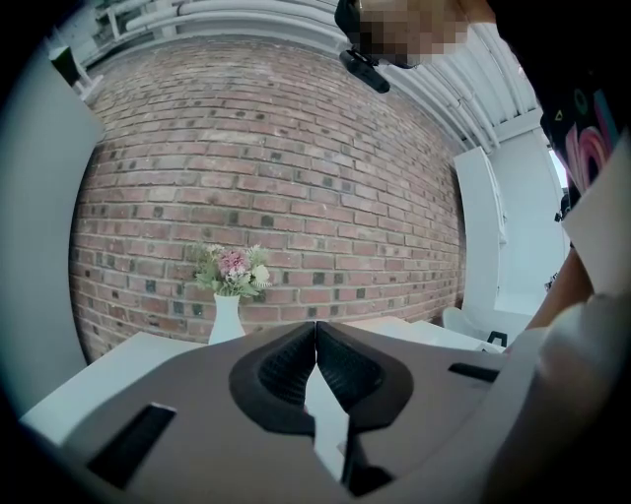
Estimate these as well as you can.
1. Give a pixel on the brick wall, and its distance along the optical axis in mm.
(275,167), 476 mm
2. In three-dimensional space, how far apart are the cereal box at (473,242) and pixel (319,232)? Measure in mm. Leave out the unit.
No cereal box visible.
